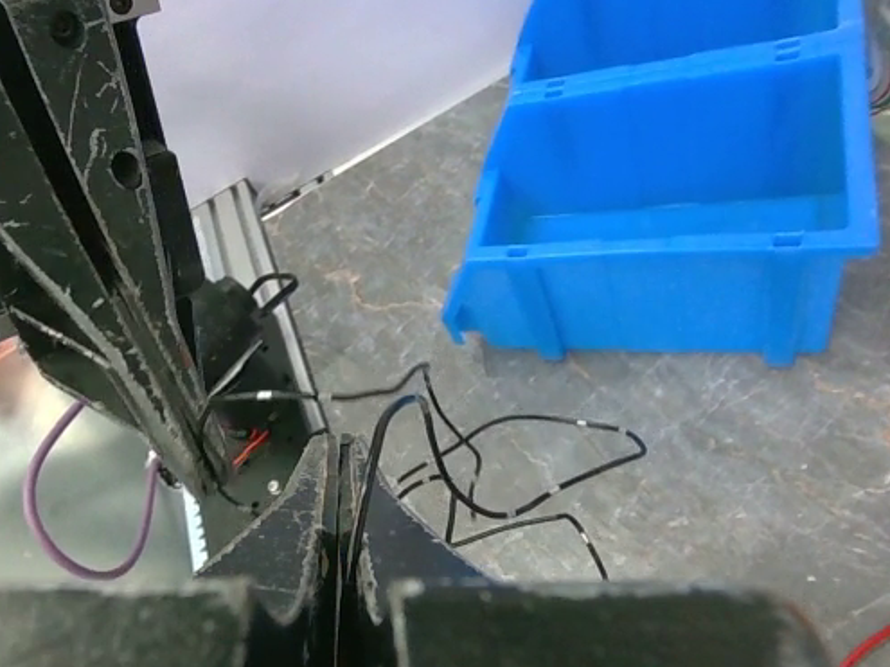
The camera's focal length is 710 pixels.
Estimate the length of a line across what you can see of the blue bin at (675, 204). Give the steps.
True span ≈ 23.7 cm
Edge pixels: (488, 150), (872, 150)
Span in pixels = 872 − 488 = 384 px
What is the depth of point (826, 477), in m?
0.377
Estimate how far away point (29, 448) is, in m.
0.682
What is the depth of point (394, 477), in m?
0.117
